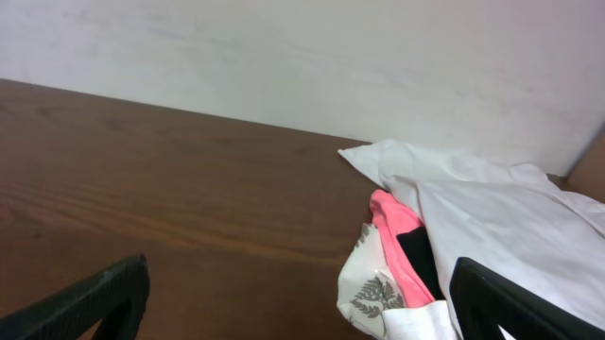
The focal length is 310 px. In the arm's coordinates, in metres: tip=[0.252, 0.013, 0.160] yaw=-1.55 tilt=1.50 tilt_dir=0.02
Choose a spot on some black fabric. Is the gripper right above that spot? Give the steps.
Black fabric: pixel (414, 242)
Where the gripper would land: below the picture
Offset right in the picture ~ 0.138 m
Offset up in the picture ~ 0.186 m
Picture right, in the arm's axes = (cos(yaw), sin(yaw)) = (cos(-1.55), sin(-1.55)) = (0.021, -1.000)
Picture up, in the arm's axes = (-sin(yaw), cos(yaw)) = (1.000, 0.021)
Move = offset right * picture right + offset up * picture up = 0.138 * (0.021, -1.000) + 0.186 * (1.000, 0.021) = (0.189, -0.134) m
New position = tip + move = (0.252, 0.013) + (0.189, -0.134) = (0.441, -0.121) m
Length of the move = sqrt(0.189**2 + (-0.134)**2) = 0.232 m
Lined up (within 0.02 m)? 0.232 >= 0.02, so no
